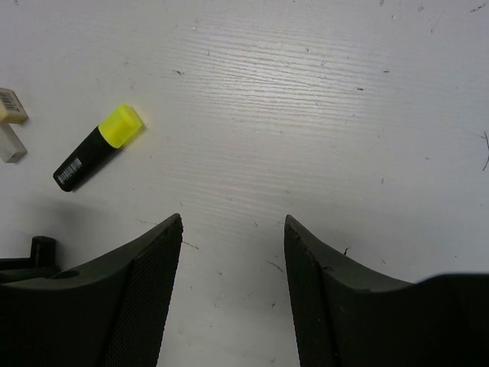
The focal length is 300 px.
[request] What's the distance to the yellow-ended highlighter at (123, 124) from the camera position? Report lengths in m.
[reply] Maybe 0.257 meters.
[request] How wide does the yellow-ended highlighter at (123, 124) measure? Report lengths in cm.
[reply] Approximately 2.6 centimeters.
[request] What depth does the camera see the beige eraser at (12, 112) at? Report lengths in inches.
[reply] Estimated at 11.1 inches.
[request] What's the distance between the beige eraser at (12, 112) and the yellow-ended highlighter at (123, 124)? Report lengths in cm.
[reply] My estimate is 11.9 centimeters.
